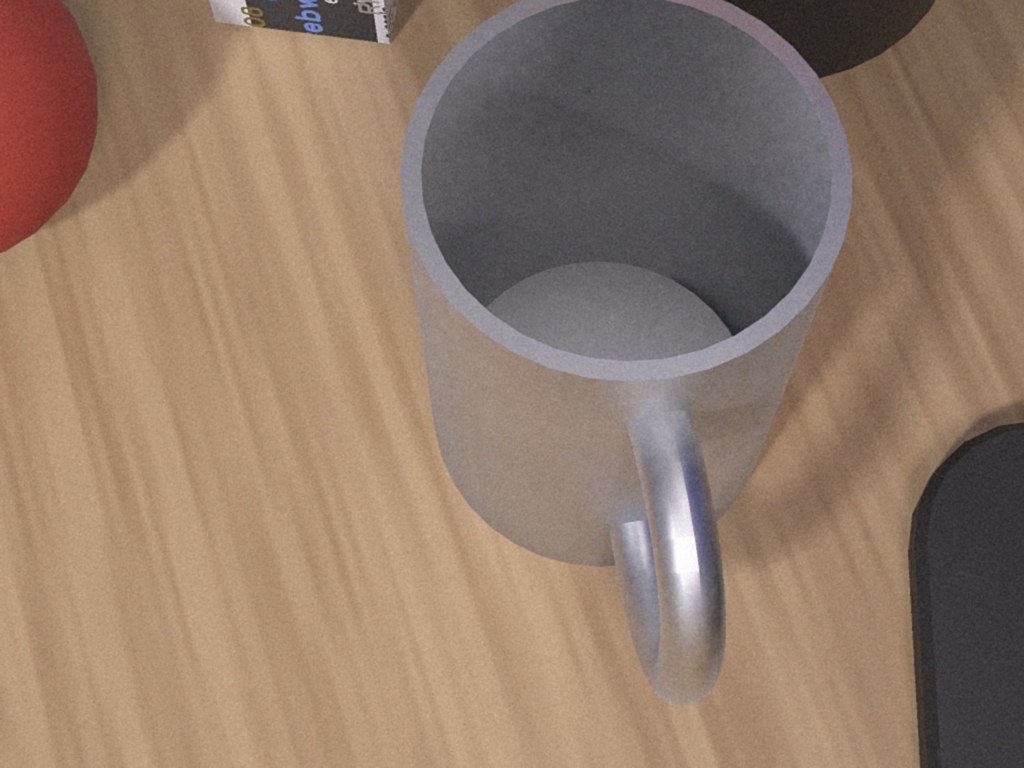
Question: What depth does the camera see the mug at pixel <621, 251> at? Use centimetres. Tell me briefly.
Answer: Roughly 34.4cm from the viewpoint.

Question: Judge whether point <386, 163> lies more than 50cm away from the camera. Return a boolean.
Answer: False

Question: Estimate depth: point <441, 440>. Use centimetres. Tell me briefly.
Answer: Looks like 32.5cm.

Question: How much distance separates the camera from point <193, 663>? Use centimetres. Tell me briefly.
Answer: I'd say 32.5cm.

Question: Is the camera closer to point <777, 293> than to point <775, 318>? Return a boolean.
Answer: False

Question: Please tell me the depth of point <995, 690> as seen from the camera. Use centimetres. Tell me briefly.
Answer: 31.2cm from the camera.

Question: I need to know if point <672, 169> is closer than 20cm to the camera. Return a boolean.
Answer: False

